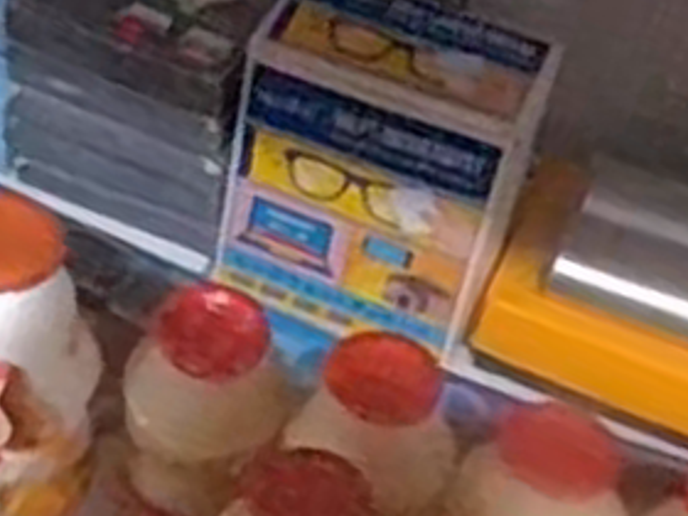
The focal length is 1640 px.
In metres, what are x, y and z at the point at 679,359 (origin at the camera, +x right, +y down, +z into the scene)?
(0.105, 0.032, 0.541)

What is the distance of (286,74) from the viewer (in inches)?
19.43

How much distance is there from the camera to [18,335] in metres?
0.42

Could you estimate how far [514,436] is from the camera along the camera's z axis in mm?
437

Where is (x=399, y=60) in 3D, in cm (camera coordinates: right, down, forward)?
(1.6, -6.0, 49.7)

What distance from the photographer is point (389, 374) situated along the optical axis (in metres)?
0.42

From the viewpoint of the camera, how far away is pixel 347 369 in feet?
1.39

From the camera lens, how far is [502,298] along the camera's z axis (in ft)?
1.80

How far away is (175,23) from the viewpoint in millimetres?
527

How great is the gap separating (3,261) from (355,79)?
12.8cm

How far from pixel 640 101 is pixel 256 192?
199 mm

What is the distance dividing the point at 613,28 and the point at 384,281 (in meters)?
0.18

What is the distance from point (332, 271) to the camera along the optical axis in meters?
0.54

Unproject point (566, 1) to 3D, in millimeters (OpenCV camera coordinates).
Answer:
(85, -100, 646)

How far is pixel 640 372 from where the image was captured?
54.5cm

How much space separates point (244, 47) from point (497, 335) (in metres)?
0.13
